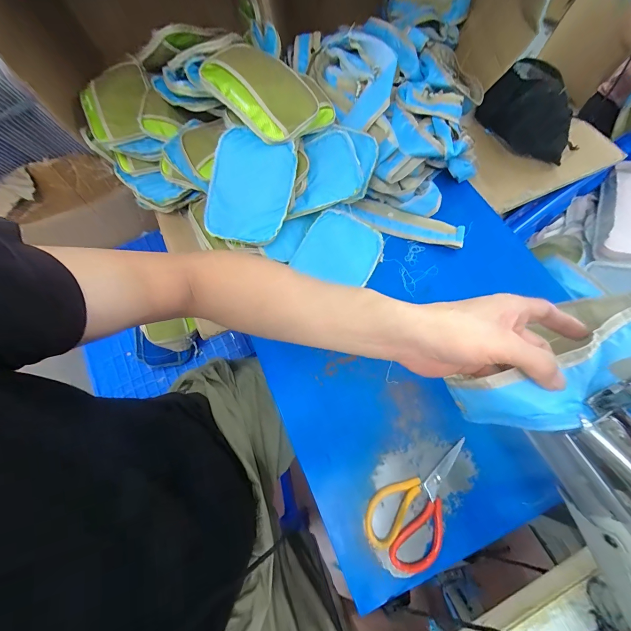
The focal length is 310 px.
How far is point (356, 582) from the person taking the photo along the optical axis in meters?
0.414

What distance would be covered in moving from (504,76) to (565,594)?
95.3 centimetres

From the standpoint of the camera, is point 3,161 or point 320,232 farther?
point 3,161

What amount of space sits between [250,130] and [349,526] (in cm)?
65.7

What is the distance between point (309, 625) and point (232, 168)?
0.737 meters

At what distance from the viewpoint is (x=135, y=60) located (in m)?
0.691

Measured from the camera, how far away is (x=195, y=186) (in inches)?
24.11

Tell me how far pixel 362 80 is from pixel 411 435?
2.193ft

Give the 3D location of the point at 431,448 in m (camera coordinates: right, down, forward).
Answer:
(0.179, 0.205, 0.475)

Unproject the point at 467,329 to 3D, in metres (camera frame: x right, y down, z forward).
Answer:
(0.111, 0.010, 0.226)

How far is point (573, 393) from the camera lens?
0.768 ft

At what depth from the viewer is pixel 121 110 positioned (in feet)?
2.301

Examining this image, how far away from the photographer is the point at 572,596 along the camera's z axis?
33.5 cm

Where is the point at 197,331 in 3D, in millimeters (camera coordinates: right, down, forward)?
(-330, 44, 859)

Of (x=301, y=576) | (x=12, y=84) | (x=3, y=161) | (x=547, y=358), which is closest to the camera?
(x=547, y=358)

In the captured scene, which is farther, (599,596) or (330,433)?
(330,433)

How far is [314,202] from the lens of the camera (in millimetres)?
580

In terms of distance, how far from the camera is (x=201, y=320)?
2.772ft

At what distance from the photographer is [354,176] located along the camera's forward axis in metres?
0.559

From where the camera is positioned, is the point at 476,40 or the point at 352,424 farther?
the point at 476,40

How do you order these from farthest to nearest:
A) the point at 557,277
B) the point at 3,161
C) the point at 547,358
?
the point at 3,161, the point at 557,277, the point at 547,358

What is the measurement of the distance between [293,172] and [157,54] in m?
0.414

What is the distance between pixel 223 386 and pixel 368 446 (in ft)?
0.884
